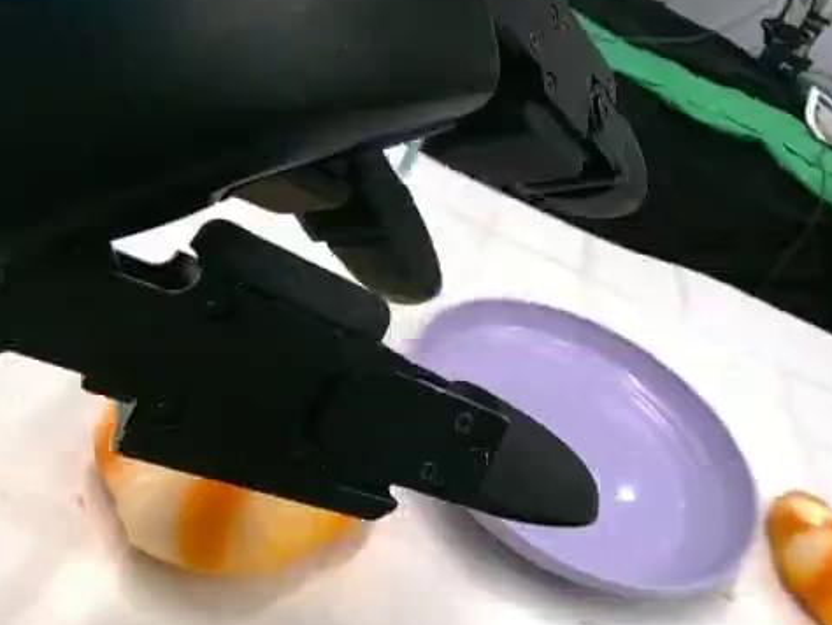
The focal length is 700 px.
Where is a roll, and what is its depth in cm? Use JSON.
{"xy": [206, 513], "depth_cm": 22.2}
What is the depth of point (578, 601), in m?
0.295
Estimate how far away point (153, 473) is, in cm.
22.5
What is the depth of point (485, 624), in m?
0.269
